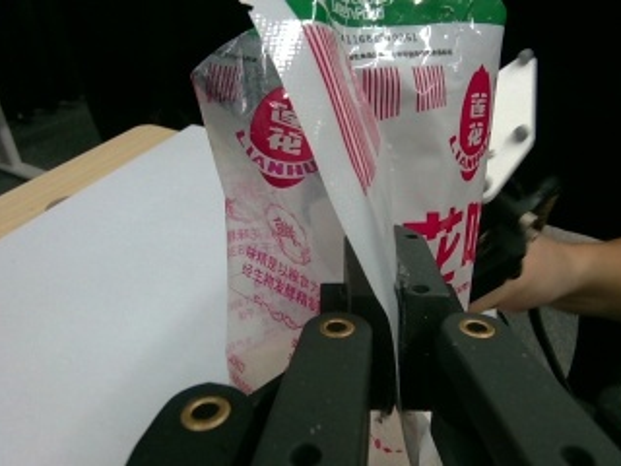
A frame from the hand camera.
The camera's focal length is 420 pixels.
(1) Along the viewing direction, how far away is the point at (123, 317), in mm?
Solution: 391 millimeters
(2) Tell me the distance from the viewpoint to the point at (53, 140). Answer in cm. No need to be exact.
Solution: 201 centimeters
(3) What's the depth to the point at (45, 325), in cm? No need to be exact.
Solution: 38 centimeters
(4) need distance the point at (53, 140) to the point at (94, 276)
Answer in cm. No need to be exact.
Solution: 191 centimeters
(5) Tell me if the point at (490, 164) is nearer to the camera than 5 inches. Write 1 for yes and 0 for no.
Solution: 0
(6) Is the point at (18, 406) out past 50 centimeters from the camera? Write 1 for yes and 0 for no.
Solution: 0
